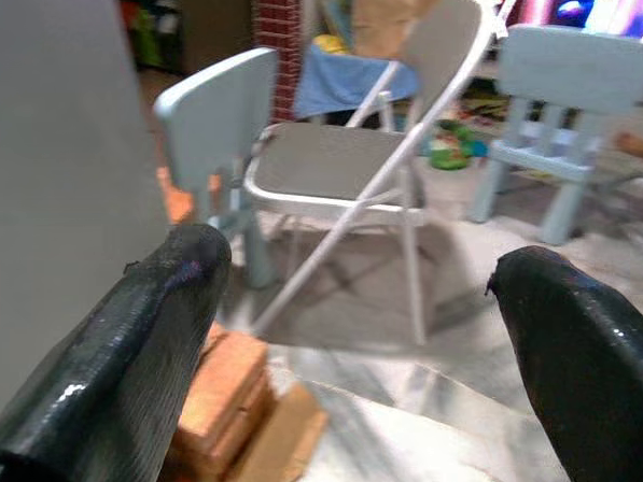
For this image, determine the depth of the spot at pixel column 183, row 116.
About 68.2 cm.

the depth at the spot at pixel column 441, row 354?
About 106.3 cm.

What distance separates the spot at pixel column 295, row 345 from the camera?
About 106.8 cm.

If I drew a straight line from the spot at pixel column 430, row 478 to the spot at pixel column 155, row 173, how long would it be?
About 74.0 cm.

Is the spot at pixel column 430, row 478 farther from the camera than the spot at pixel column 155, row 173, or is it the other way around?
The spot at pixel column 430, row 478.

